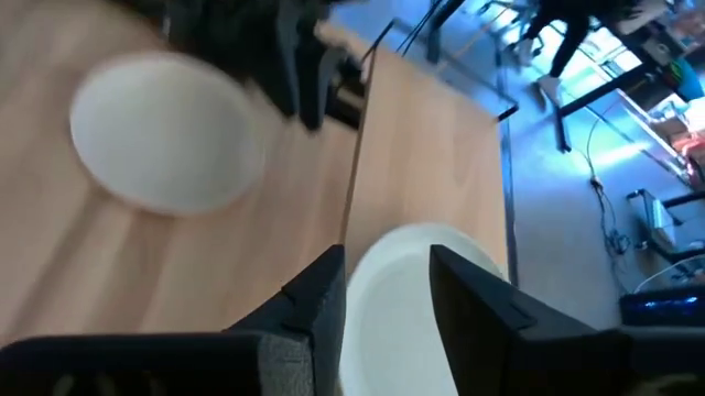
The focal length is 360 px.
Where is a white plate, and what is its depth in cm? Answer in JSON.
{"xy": [170, 149], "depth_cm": 38.5}
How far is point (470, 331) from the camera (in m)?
0.077
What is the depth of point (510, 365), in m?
0.062
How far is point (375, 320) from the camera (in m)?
0.264
